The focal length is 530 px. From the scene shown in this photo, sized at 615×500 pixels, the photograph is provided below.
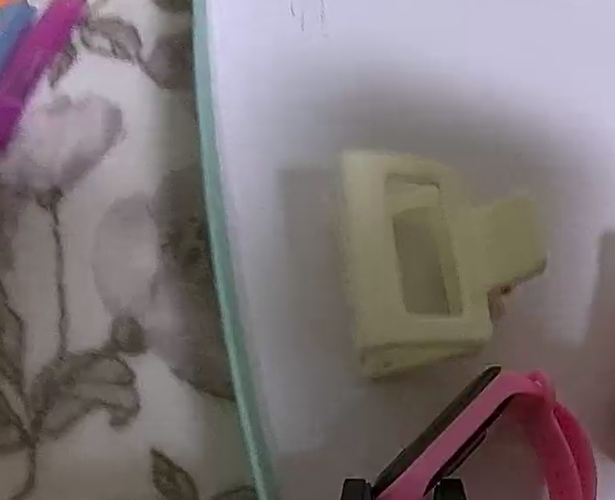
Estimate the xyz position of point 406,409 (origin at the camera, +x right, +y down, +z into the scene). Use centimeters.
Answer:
(2.6, 4.2, 13.4)

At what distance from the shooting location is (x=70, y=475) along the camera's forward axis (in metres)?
0.128

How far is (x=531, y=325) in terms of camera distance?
0.472ft

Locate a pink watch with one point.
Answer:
(485, 458)

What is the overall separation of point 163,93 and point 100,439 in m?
0.119

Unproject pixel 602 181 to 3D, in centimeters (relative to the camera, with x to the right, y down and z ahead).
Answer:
(10.2, -2.9, 16.7)

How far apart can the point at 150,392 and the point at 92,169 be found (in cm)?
7.9

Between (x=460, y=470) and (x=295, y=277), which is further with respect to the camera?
(x=295, y=277)

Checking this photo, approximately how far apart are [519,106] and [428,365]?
0.342 ft

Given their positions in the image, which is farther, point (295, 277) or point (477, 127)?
point (477, 127)

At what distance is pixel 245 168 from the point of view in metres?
0.166

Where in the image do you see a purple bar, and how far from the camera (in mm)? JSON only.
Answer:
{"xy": [35, 67], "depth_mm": 185}

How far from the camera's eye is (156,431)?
0.440 feet

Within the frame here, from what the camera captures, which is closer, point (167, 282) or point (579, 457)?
point (579, 457)

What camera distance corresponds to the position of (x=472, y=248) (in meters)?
0.127

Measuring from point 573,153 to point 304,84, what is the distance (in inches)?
3.83

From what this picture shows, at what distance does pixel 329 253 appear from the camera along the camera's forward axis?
15.4cm

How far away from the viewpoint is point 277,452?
0.130m

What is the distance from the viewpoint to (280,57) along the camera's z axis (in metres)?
0.188
